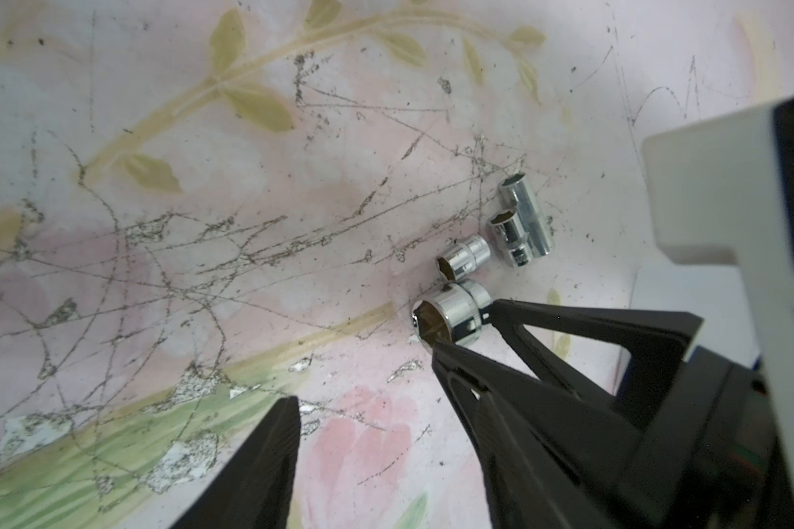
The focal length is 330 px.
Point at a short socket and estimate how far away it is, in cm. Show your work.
Position in the image: (457, 263)
Endpoints: (442, 274), (486, 241)
Span in pixels = sqrt((486 - 442)^2 + (274 - 241)^2) = 55 px
Actual span ≈ 2.9 cm
Distance from the camera = focal length * actual span / span in pixels = 330 * 2.9 / 55 = 17.4 cm
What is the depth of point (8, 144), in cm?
11.1
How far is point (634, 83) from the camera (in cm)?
24.7
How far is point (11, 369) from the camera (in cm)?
11.4
